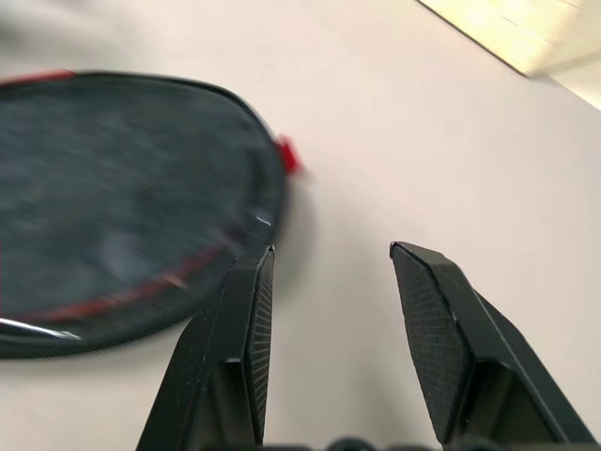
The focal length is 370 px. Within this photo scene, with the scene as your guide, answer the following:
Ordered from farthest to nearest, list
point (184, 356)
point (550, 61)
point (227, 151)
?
1. point (550, 61)
2. point (227, 151)
3. point (184, 356)

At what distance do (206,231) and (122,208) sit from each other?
3.6cm

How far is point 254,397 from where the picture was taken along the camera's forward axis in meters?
0.065

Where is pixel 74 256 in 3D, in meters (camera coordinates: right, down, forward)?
(-0.080, 0.011, 0.133)

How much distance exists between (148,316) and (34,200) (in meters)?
0.074

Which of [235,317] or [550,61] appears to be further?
[550,61]

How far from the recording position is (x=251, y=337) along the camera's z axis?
0.209ft

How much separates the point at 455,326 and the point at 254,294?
3.7 cm

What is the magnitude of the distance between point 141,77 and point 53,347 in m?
0.152

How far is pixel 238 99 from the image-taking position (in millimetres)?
200

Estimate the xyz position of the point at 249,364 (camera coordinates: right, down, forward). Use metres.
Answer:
(-0.008, 0.023, 0.062)

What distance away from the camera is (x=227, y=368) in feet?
0.196

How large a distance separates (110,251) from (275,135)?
11.1 cm

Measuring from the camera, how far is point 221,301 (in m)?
0.070

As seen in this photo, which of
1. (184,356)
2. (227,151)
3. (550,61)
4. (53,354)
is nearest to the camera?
(184,356)

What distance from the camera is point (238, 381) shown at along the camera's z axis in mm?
61

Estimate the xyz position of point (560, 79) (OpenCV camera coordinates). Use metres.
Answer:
(0.243, -0.134, 0.337)

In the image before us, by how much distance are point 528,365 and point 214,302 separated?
5.4 centimetres

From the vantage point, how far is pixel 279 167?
17.9 cm

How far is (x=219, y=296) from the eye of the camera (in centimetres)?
7.1

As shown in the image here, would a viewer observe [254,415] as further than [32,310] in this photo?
No

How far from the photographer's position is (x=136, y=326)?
121 mm

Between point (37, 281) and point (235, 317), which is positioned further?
point (37, 281)
